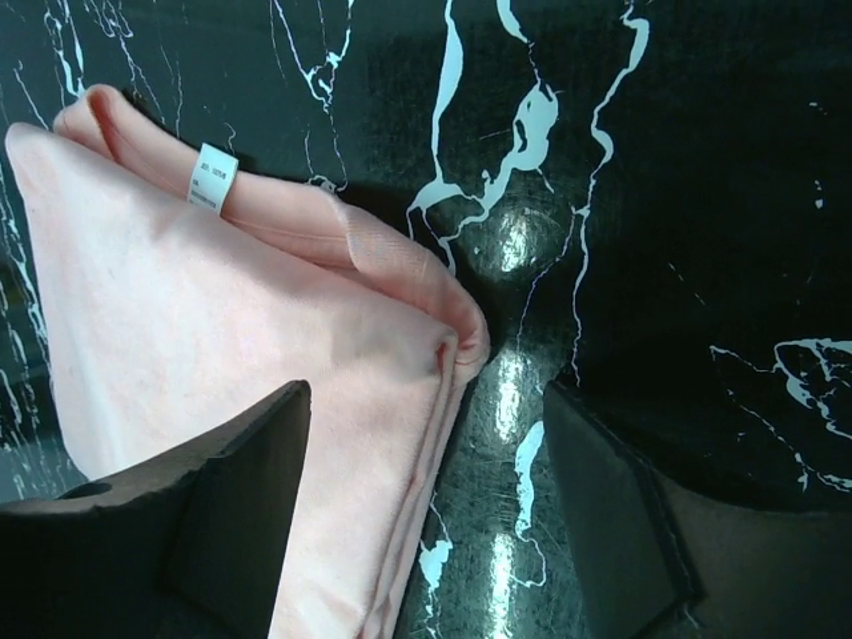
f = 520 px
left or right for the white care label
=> For the white care label, it's left.
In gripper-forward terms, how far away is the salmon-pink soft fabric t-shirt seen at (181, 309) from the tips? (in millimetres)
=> Approximately 51 millimeters.
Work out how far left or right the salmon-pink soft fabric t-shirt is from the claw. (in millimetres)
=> Approximately 93 millimeters to the left.
